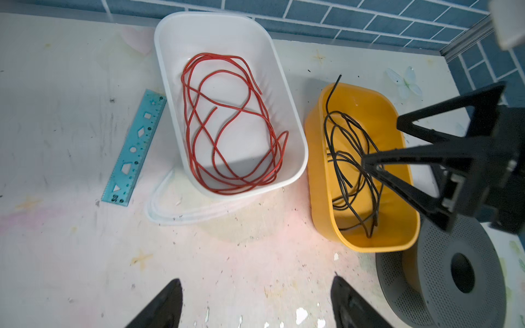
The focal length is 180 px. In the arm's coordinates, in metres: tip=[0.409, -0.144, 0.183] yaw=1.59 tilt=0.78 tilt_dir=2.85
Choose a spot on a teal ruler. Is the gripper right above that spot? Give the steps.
Teal ruler: at (134, 148)
Spot straight below the gripper: (216, 252)
Gap right in the image ≈ -0.118 m
Gap up in the image ≈ 0.130 m
Image right, in the arm's axes = (cos(yaw), sin(yaw)) = (cos(1.59), sin(1.59)) = (-0.019, 1.000)
Image up, in the arm's axes = (-sin(yaw), cos(yaw)) = (-1.000, -0.019)
Move = gap right * image right + gap up * image up = -0.118 * (-0.019, 1.000) + 0.130 * (-1.000, -0.019) = (-0.128, -0.120) m
Target = tip + move = (0.409, -0.144) + (-0.128, -0.120) = (0.281, -0.264) m
Length of the move = sqrt((-0.128)^2 + (-0.120)^2) = 0.175 m
Lined up (within 0.02 m)? 0.175 >= 0.02, so no
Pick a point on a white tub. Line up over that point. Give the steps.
White tub: at (216, 37)
Spot straight below the gripper: (216, 252)
Gap right in the image ≈ -0.020 m
Gap up in the image ≈ 0.315 m
Image right, in the arm's axes = (cos(yaw), sin(yaw)) = (cos(1.59), sin(1.59)) = (-0.019, 1.000)
Image up, in the arm's axes = (-sin(yaw), cos(yaw)) = (-1.000, -0.019)
Move = gap right * image right + gap up * image up = -0.020 * (-0.019, 1.000) + 0.315 * (-1.000, -0.019) = (-0.315, -0.026) m
Target = tip + move = (0.409, -0.144) + (-0.315, -0.026) = (0.094, -0.170) m
Length of the move = sqrt((-0.315)^2 + (-0.026)^2) = 0.316 m
Lined up to begin with (within 0.02 m)? 0.316 >= 0.02, so no
